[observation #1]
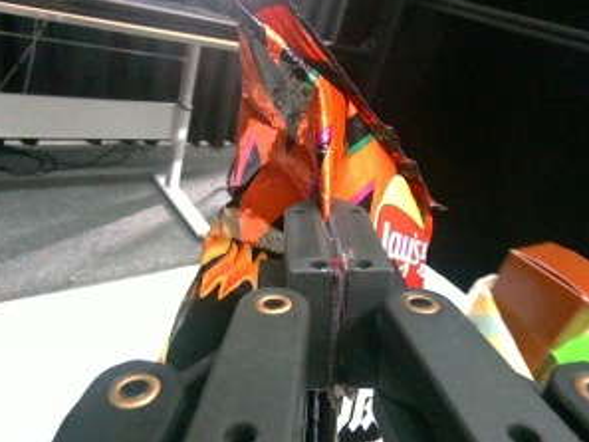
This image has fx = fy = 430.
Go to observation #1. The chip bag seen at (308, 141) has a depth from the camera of 11.0cm.
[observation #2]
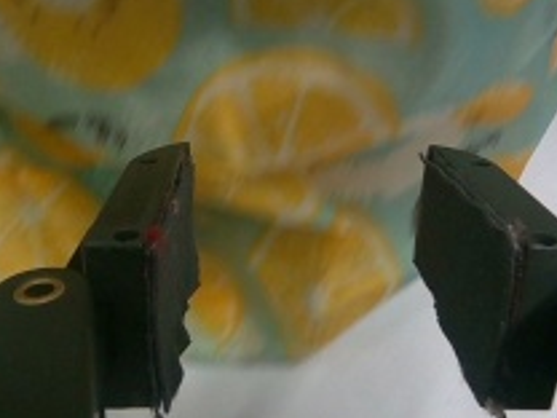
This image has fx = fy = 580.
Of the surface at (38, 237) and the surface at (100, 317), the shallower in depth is the surface at (100, 317).
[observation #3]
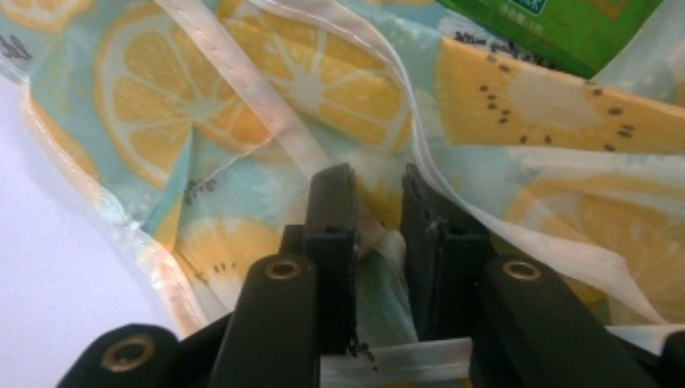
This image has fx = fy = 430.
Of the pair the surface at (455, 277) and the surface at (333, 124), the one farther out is the surface at (333, 124).
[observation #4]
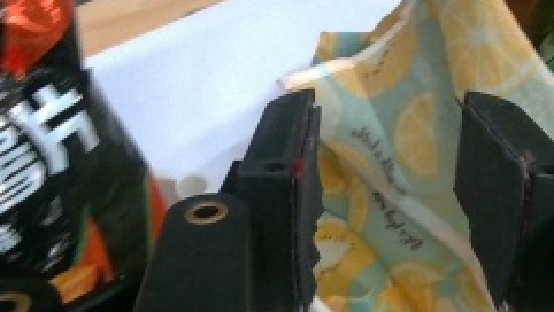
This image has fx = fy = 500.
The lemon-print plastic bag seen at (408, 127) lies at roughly 20.8cm from the camera.
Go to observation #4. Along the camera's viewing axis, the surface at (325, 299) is 21.2cm out.
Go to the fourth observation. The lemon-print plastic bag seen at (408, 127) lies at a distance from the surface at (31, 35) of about 14.0cm.
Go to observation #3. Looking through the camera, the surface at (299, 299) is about 6.4cm away.
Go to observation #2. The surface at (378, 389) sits 16.2cm from the camera.
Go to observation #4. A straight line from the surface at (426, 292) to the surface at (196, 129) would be 17.3cm long.
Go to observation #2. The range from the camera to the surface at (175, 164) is 9.3cm.
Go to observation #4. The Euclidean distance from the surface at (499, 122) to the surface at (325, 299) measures 14.3cm.
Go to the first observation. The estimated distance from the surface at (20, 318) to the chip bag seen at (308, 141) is 37.3cm.
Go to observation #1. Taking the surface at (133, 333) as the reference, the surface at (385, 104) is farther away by 106.0cm.
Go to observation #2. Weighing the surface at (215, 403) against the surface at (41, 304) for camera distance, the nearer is the surface at (41, 304).
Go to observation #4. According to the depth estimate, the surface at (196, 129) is 31.6cm from the camera.
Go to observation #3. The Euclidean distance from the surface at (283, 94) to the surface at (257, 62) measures 1.2cm.
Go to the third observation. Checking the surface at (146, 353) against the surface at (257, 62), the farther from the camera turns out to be the surface at (257, 62).
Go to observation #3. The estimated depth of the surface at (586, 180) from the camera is 8.6cm.
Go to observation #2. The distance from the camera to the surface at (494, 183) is 8.8cm.
